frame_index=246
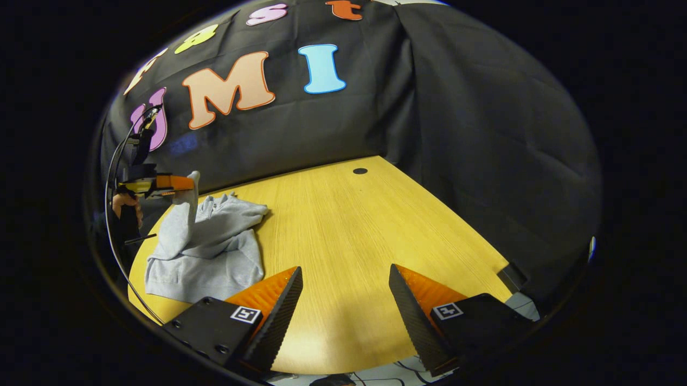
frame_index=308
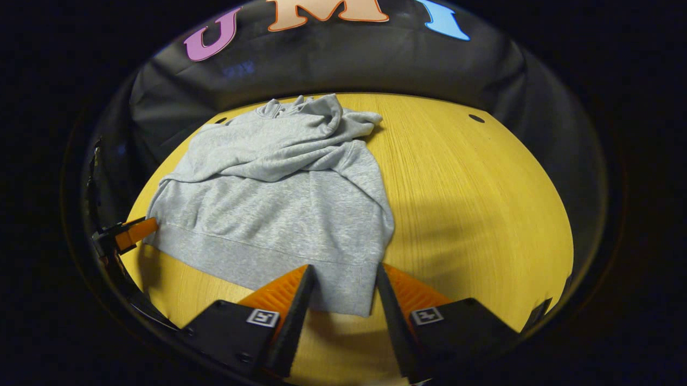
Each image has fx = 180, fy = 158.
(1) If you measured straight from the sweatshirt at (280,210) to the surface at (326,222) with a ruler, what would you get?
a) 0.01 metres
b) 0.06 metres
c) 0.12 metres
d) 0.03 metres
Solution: b)
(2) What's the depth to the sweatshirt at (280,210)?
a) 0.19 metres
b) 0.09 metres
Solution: a)
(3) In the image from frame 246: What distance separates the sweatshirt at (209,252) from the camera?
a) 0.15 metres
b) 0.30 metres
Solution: b)
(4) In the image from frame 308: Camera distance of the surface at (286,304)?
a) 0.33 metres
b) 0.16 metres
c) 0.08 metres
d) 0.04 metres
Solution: c)
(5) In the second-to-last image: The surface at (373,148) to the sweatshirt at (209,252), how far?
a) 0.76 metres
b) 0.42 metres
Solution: a)
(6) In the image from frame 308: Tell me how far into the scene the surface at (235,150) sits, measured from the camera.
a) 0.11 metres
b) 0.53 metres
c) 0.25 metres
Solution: c)
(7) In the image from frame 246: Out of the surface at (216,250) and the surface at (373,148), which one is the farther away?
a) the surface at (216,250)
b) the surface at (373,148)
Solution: b)
